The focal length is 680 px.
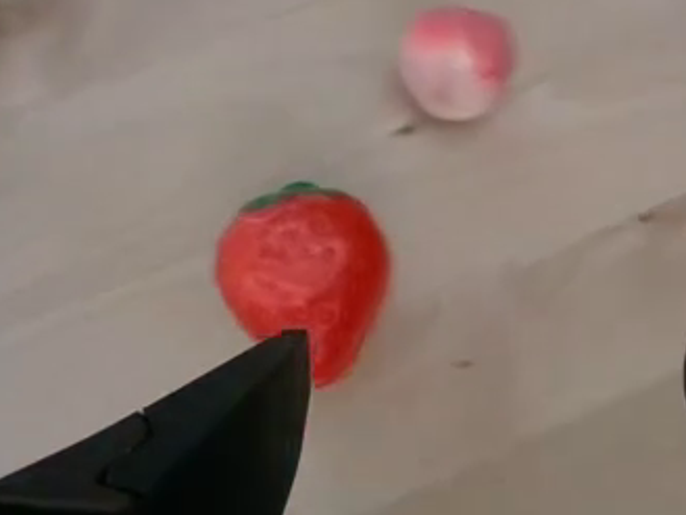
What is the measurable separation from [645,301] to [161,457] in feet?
0.546

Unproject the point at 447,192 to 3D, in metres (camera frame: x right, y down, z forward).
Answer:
(0.031, -0.019, 0.194)

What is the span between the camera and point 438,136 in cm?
19.4

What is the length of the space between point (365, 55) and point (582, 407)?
121 millimetres

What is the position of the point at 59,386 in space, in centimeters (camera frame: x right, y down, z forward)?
(-7.6, 3.5, 19.4)

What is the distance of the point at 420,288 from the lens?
0.636 feet

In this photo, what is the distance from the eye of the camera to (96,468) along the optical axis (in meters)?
0.065

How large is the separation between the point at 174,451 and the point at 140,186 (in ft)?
0.456

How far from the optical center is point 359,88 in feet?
0.639

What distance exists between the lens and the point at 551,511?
193mm

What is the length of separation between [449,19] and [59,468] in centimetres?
14.9

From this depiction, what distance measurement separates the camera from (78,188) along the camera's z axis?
0.640ft

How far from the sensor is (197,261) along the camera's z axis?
0.195 meters

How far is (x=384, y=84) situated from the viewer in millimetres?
195

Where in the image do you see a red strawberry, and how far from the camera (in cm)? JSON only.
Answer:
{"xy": [301, 274], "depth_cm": 15.4}
